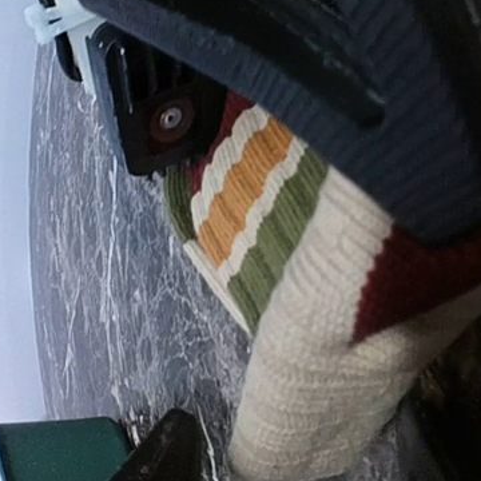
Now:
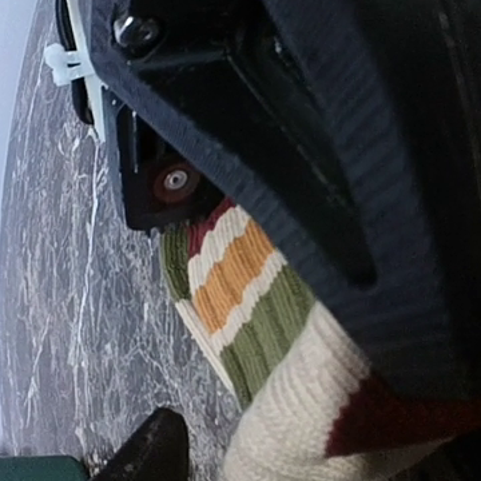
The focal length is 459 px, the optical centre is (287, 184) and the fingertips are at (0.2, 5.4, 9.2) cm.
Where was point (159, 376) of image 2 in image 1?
[188, 311]
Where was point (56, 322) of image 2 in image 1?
[87, 281]
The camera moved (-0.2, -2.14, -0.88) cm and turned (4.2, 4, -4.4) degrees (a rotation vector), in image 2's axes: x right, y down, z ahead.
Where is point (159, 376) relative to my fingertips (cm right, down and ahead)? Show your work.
In image 1: (188, 311)
Lens distortion: too large to triangulate
Depth ≈ 18.1 cm
Right of the camera ≈ -5.5 cm
Down from the camera ≈ 8.2 cm
From the fingertips = (right, down, depth) - fingertips = (-5.5, 8.2, 18.1) - (0.2, 5.4, 9.2) = (-5.7, 2.8, 8.9) cm
If I closed now, would that point be between the fingertips? no
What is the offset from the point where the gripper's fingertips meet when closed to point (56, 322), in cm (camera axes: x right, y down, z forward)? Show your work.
In image 1: (87, 281)
Lens distortion: too large to triangulate
Depth ≈ 29.4 cm
Right of the camera ≈ -16.8 cm
Down from the camera ≈ 10.0 cm
From the fingertips = (right, down, depth) - fingertips = (-16.8, 10.0, 29.4) - (0.2, 5.4, 9.2) = (-17.0, 4.6, 20.2) cm
If I closed now, would that point be between the fingertips? no
